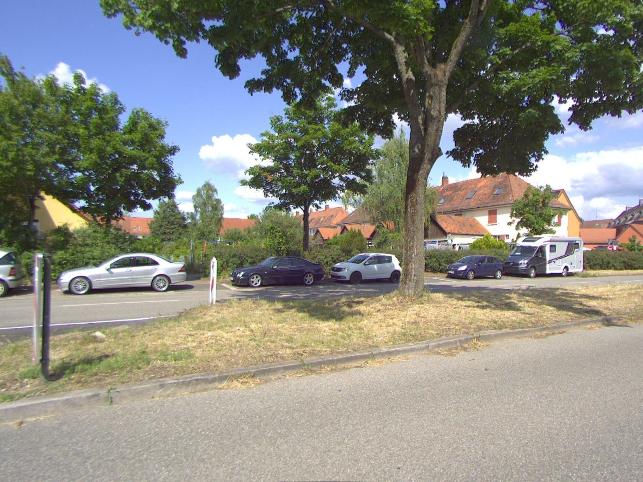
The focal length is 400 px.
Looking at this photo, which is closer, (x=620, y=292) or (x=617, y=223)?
(x=620, y=292)

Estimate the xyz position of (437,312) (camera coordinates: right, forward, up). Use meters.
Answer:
(2.18, 7.40, -1.30)

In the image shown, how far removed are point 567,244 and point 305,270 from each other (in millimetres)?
21389

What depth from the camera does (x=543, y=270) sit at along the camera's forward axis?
3057cm

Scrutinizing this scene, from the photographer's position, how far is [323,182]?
21689mm

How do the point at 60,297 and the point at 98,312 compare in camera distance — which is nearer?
the point at 98,312

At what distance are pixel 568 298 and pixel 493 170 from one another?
4.04 metres

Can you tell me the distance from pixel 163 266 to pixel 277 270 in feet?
16.2

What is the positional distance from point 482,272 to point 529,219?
8.09 m

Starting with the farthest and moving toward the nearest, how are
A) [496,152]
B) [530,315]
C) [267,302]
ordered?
[496,152] > [267,302] > [530,315]

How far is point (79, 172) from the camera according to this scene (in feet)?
53.0

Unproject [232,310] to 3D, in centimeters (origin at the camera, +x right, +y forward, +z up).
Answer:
(-168, 755, -126)

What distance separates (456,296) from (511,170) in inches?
170

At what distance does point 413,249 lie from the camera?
29.3ft

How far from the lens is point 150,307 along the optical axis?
31.3ft

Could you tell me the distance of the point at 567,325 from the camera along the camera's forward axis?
732 centimetres

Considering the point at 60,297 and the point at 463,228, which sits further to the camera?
the point at 463,228

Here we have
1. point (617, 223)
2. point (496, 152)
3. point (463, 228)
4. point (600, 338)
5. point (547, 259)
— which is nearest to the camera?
point (600, 338)

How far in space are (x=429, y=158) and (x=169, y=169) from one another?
15206 millimetres

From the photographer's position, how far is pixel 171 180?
62.7 feet

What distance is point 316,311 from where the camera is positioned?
297 inches

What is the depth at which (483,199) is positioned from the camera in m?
43.8

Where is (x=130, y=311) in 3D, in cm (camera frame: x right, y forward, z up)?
(-428, 896, -152)
